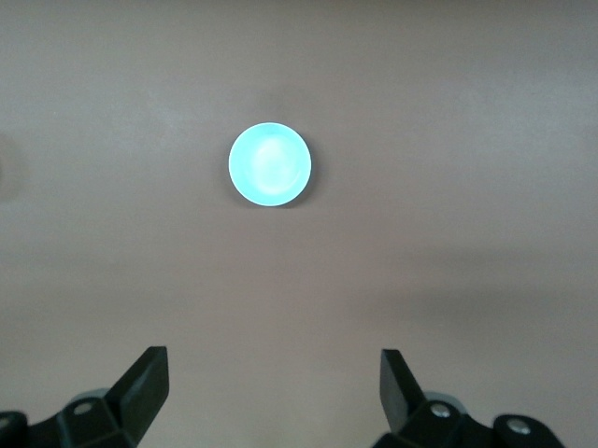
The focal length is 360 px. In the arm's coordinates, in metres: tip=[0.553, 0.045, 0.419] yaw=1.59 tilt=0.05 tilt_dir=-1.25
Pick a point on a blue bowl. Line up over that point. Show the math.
Blue bowl: pixel (269, 165)
Going straight down, the gripper lands at: (304, 228)
Gap right in the image ≈ -0.053 m
Gap up in the image ≈ 0.100 m
Image right, in the arm's axes = (cos(yaw), sin(yaw)) = (cos(1.59), sin(1.59)) = (-0.019, 1.000)
Image up, in the arm's axes = (-sin(yaw), cos(yaw)) = (-1.000, -0.019)
Move = gap right * image right + gap up * image up = -0.053 * (-0.019, 1.000) + 0.100 * (-1.000, -0.019) = (-0.099, -0.055) m
Target = tip + move = (0.553, 0.045) + (-0.099, -0.055) = (0.454, -0.010) m
Length of the move = sqrt((-0.099)^2 + (-0.055)^2) = 0.113 m
Already lined up (within 0.02 m)? 0.113 >= 0.02, so no
